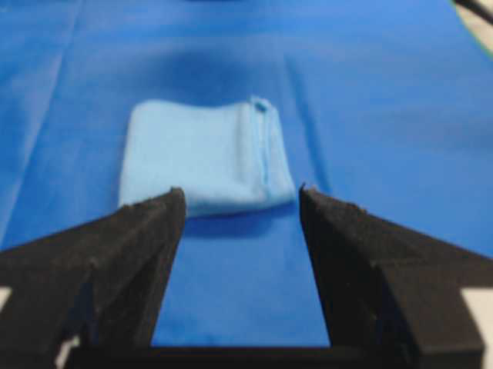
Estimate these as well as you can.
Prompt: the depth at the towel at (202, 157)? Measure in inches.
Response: Roughly 18.1 in.

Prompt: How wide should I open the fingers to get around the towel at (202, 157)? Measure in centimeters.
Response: Roughly 15.4 cm.

